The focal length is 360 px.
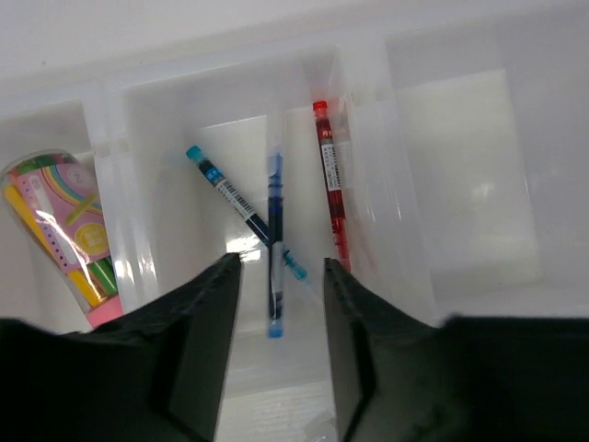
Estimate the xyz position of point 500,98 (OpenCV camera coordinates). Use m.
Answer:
(0.135, -0.083, 0.235)

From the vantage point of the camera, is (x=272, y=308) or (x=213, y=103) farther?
(x=272, y=308)

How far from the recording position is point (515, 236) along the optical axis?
0.236m

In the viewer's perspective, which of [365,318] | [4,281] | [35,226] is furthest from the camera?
[4,281]

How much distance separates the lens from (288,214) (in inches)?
9.40

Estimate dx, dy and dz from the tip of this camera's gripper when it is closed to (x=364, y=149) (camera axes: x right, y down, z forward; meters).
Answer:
(0.038, -0.050, 0.012)

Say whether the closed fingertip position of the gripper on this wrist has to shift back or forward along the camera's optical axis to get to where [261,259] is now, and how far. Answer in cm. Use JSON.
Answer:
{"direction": "forward", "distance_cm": 8.9}

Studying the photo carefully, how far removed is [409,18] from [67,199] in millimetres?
200

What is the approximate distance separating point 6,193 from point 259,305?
0.526ft

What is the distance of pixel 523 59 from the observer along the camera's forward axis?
0.224m

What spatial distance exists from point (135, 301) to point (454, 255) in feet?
0.630

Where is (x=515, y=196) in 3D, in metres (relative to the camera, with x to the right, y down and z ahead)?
(0.145, -0.018, 0.235)

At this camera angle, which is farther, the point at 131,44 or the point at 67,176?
the point at 131,44

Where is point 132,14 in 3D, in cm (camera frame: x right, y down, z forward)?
(-11.0, -14.2, 24.2)

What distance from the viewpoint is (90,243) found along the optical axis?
0.661ft

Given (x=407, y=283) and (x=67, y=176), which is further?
(x=67, y=176)

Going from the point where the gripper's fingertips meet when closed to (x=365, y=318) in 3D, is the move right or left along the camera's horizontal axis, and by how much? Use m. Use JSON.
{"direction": "right", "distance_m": 0.022}

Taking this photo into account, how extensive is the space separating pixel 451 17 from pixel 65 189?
217 mm

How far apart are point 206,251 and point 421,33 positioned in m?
0.173

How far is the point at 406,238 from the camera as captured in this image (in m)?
0.161

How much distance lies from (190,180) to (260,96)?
7.2 centimetres

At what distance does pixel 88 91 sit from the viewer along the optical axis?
16.6 cm

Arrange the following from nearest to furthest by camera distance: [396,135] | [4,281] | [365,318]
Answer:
[365,318] < [396,135] < [4,281]

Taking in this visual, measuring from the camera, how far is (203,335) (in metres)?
0.094

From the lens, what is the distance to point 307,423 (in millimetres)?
241

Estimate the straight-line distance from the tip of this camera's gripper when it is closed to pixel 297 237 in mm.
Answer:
90

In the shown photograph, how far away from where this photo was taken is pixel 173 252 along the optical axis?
18.4 cm
